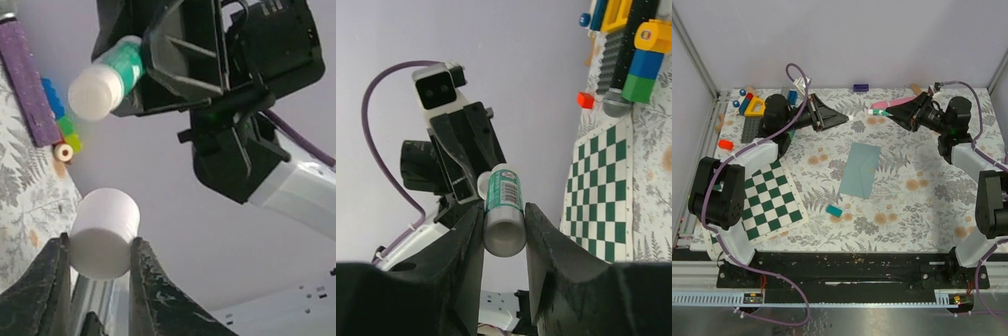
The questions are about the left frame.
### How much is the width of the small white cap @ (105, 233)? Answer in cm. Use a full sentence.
The true width of the small white cap @ (105, 233) is 1.8 cm.

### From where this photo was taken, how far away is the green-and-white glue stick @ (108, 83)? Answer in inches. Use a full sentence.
From where the picture was taken, the green-and-white glue stick @ (108, 83) is about 7.4 in away.

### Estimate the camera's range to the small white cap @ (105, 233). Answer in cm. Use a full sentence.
Measured from the camera, the small white cap @ (105, 233) is 13.9 cm away.

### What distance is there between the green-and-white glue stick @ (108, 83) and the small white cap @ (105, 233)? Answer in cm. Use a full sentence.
The straight-line distance between the green-and-white glue stick @ (108, 83) and the small white cap @ (105, 233) is 7.1 cm.

